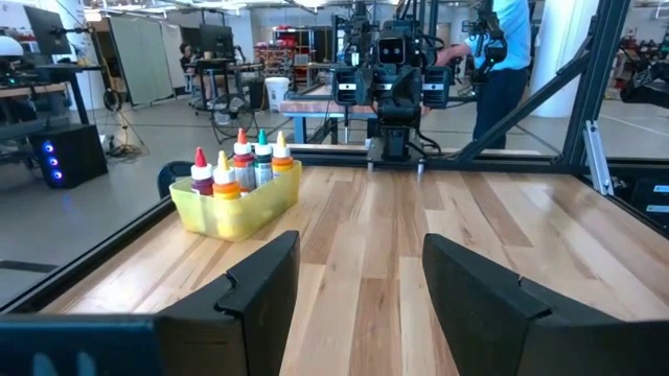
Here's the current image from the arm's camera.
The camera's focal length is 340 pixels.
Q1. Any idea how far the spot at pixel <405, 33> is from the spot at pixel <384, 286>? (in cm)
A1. about 41.0 cm

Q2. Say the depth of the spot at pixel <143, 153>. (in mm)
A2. about 4013 mm

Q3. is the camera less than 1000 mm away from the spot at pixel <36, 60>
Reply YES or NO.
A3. NO

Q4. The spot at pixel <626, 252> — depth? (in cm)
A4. about 43.2 cm

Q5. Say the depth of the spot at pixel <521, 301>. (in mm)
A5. about 64 mm

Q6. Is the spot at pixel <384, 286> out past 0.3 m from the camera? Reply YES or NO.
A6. YES

